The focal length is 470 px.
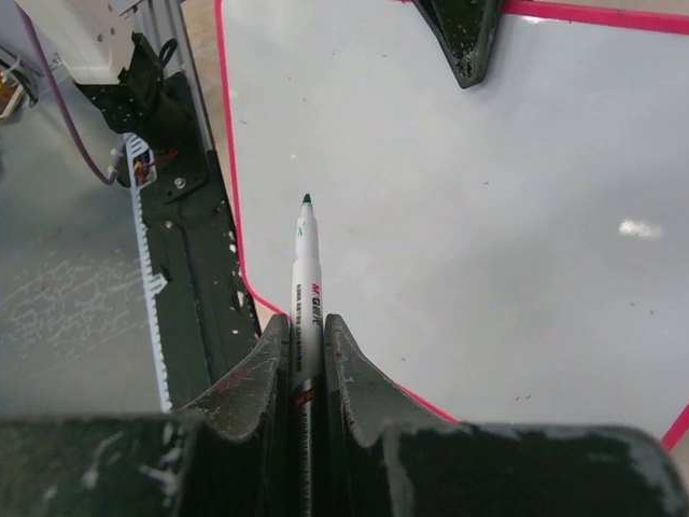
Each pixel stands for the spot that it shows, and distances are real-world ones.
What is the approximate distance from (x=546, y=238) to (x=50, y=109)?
0.812 meters

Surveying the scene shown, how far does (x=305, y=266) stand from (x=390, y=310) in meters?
0.198

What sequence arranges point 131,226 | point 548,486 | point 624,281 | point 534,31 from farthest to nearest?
point 131,226, point 624,281, point 534,31, point 548,486

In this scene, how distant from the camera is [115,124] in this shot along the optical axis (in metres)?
0.527

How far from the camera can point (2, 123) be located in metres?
0.784

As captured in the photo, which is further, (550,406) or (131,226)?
(131,226)

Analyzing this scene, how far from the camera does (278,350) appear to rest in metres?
0.105

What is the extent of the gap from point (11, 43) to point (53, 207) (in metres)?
0.309

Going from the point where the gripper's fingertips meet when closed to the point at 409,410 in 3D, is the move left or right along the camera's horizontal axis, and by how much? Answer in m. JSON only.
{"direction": "right", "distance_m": 0.021}

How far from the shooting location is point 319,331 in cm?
12.4

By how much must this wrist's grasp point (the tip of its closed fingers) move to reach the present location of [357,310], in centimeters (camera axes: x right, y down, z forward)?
(2.1, 1.9, 21.6)

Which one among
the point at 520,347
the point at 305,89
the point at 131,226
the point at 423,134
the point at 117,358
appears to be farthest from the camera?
the point at 131,226

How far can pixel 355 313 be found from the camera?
0.369 metres

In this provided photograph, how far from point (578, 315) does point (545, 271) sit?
0.029 m

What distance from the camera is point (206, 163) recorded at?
0.570m

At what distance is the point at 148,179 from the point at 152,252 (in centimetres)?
11.0

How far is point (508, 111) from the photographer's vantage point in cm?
22.3

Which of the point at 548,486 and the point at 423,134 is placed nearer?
the point at 548,486

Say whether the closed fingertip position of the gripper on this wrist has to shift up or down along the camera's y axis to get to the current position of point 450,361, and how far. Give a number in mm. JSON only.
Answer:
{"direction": "down", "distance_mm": 49}

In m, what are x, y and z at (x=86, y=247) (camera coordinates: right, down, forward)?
(-0.343, -0.015, 0.602)

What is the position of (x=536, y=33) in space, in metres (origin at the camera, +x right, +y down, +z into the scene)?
(0.082, -0.096, 0.203)

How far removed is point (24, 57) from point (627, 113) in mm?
904

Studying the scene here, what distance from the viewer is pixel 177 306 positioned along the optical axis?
51.6cm

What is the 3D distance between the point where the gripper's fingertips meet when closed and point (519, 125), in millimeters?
146

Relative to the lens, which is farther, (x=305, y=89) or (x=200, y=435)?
(x=305, y=89)

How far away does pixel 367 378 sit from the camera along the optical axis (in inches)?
3.58

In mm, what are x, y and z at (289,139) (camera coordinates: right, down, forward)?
(-41, -86, 338)
